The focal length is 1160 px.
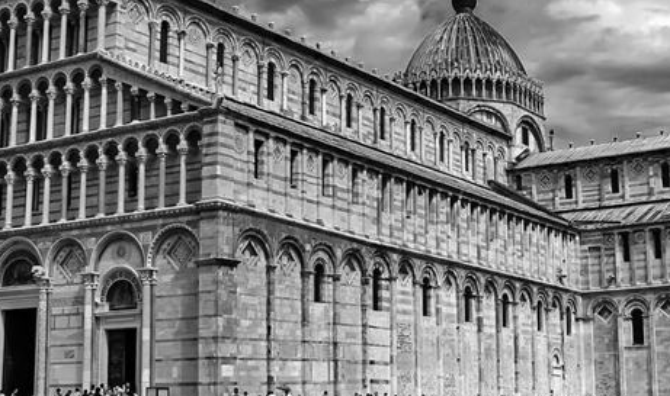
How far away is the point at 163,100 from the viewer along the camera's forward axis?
4980 centimetres

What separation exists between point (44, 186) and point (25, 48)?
720 centimetres

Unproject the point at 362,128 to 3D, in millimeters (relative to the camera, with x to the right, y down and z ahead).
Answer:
(1628, -4108, 68445)

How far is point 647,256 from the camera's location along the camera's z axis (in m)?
76.1

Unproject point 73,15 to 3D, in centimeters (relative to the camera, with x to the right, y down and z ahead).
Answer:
(-1204, -843, 5379)

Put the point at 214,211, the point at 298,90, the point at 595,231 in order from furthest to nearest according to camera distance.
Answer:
the point at 595,231 → the point at 298,90 → the point at 214,211

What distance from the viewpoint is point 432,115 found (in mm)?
76237

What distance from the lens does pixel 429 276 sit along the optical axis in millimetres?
61423

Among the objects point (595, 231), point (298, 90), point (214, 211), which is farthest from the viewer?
point (595, 231)

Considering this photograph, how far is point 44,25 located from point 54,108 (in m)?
4.17

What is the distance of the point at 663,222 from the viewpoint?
75.6 metres

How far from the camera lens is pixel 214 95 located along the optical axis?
52.5 meters

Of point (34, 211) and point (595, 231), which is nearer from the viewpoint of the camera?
point (34, 211)

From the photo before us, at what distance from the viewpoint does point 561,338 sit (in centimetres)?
7496

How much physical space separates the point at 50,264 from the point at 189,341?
345 inches

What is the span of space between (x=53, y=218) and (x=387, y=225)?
642 inches

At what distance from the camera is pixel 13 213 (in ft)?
177

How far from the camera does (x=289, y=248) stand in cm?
5074

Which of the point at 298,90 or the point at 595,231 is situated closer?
the point at 298,90

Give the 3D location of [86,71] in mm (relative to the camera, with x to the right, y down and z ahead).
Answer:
(-11085, -5650, 52229)

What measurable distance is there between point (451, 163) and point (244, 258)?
3275cm

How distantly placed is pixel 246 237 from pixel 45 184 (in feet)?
35.7

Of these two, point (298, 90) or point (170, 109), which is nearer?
point (170, 109)
